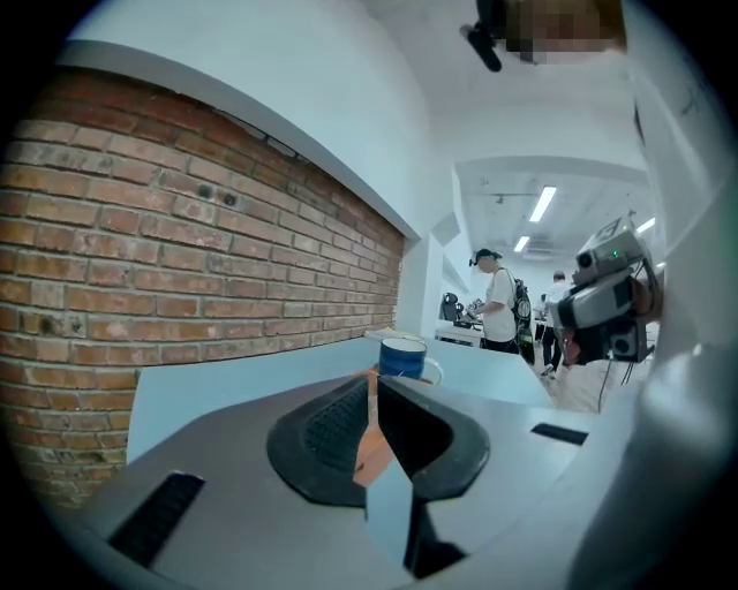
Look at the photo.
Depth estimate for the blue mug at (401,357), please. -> About 235 millimetres
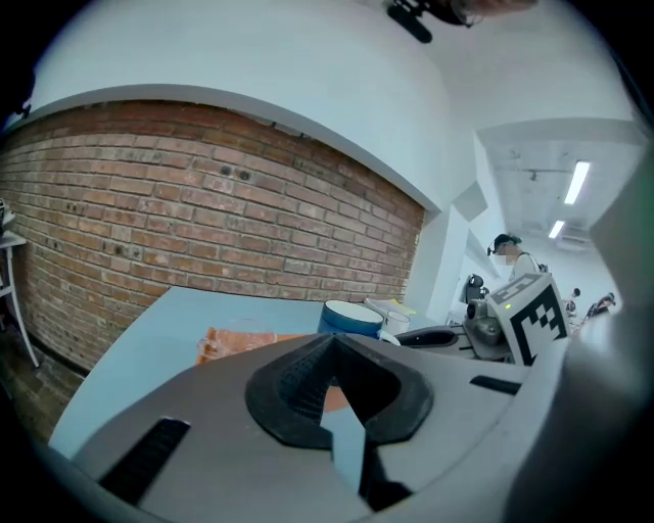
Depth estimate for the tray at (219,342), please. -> About 190 millimetres
